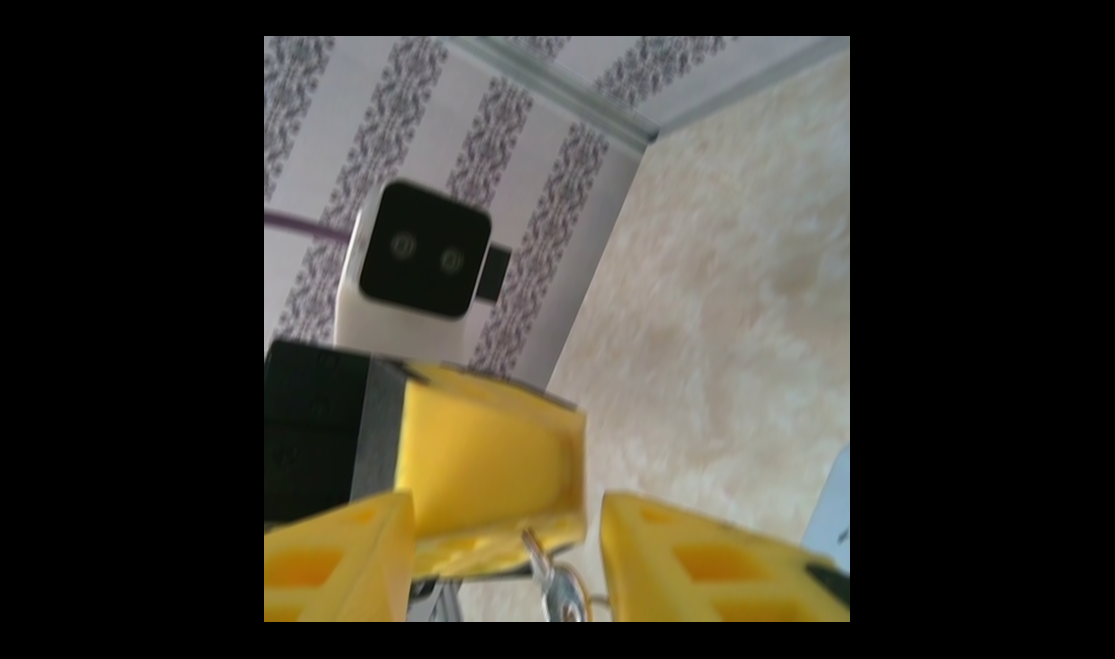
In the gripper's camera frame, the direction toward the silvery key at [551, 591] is down.
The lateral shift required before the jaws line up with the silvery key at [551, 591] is 0.8 centimetres right.
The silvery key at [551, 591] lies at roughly 9.1 centimetres from the camera.
